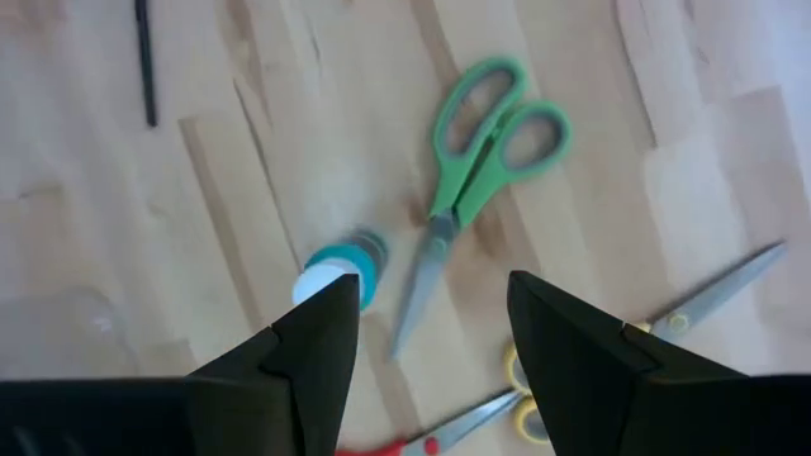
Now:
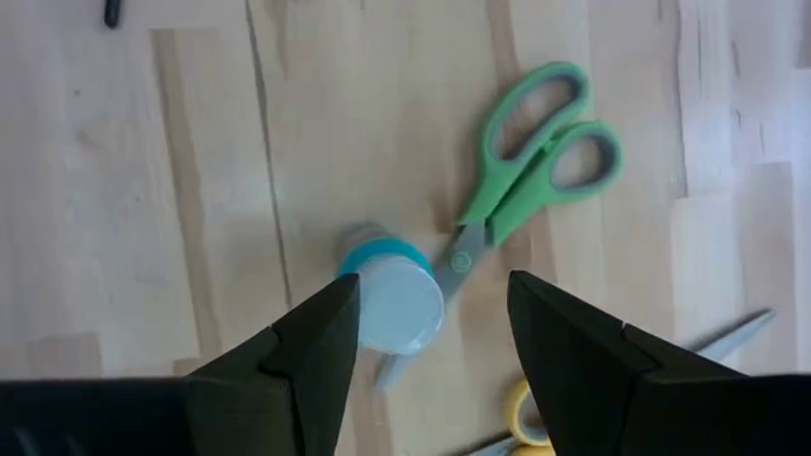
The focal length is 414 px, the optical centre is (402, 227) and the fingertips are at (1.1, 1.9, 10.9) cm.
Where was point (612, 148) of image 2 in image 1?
[559, 120]
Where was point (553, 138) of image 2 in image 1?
[498, 125]
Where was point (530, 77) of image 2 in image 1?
[465, 78]
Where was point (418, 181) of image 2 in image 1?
[389, 187]
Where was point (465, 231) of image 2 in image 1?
[435, 221]
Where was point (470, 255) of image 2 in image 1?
[445, 240]
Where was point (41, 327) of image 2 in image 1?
[148, 338]
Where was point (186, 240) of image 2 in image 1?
[229, 262]
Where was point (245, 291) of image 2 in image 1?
[277, 293]
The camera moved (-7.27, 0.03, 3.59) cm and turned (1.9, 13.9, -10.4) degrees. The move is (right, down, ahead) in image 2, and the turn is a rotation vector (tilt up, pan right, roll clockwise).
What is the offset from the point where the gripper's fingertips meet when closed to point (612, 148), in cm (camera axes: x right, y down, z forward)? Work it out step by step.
Match in image 1: (559, 120)
Lens distortion: small
Corrected for the turn = (559, 120) rotated by (-1.9, -13.9, 10.4) degrees = (466, 160)
Parallax in x = 466 - 612 = -146 px
Pixels from centre = 466 - 402 = 64 px
Depth = (focal length · move right - pixels from centre · move ahead) / parallax = (414 · (-7.27) - 64 · 3.59) / (-146) = (-3009.78 - 229.76) / (-146) = -3239.54 / (-146) = 22.2 cm
Right of the camera ≈ 11.4 cm
Down from the camera ≈ -4.3 cm
From the fingertips = (right, down, depth) - fingertips = (11.4, -4.3, 22.2) - (1.1, 1.9, 10.9) = (10.3, -6.2, 11.3) cm
Would closing now pinch that exact spot? no
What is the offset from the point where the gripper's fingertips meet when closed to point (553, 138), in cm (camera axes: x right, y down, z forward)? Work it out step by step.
Match in image 1: (498, 125)
Lens distortion: small
Corrected for the turn = (498, 125) rotated by (-1.9, -13.9, 10.4) degrees = (411, 152)
Parallax in x = 411 - 553 = -142 px
Pixels from centre = 411 - 402 = 9 px
Depth = (focal length · move right - pixels from centre · move ahead) / parallax = (414 · (-7.27) - 9 · 3.59) / (-142) = (-3009.78 - 32.31) / (-142) = -3042.09 / (-142) = 21.4 cm
Right of the camera = (x - centre x) · depth / focal length = (553 - 402) · 21.4 / 414 = 7.8 cm
Down from the camera = (y - centre y) · depth / focal length = (138 - 227) · 21.4 / 414 = -4.6 cm
From the fingertips = (right, down, depth) - fingertips = (7.8, -4.6, 21.4) - (1.1, 1.9, 10.9) = (6.7, -6.5, 10.5) cm
Would closing now pinch that exact spot? no
